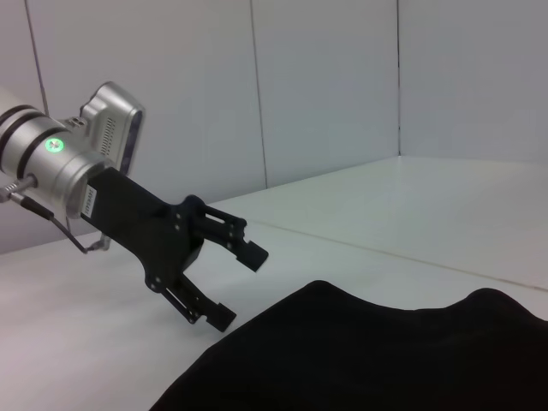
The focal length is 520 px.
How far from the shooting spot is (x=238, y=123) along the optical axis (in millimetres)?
1006

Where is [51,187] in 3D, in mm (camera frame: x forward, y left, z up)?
(429, 186, 16)

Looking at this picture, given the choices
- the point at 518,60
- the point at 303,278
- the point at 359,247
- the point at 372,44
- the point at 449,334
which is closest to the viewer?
the point at 449,334

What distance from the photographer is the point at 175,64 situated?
0.91 meters

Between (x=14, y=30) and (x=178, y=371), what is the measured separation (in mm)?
609

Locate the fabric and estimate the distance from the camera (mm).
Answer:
(377,351), 396 mm

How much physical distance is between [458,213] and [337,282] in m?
0.31

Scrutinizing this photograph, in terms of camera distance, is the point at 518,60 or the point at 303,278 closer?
the point at 303,278

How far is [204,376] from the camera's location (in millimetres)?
372

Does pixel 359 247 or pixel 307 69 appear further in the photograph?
pixel 307 69

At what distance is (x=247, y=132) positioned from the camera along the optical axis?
1.02m

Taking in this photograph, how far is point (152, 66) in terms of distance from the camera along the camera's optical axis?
0.89 meters

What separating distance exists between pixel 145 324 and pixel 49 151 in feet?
0.57

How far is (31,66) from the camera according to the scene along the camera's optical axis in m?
0.78

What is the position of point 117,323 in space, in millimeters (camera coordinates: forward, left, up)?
(486, 150, -108)

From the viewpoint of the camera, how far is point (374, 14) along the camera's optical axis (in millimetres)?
1159

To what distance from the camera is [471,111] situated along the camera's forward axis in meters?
1.11

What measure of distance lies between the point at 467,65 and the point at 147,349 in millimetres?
931
